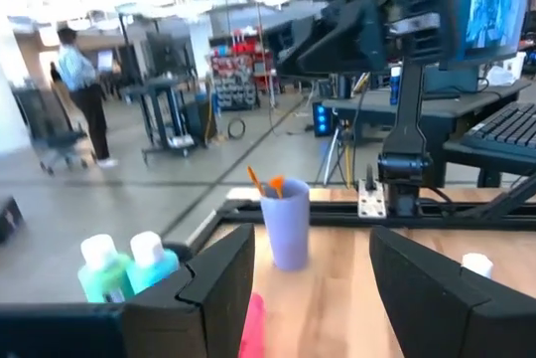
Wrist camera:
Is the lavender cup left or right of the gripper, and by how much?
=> About 0.8 cm left.
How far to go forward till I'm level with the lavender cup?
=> I'd say 32.9 cm.
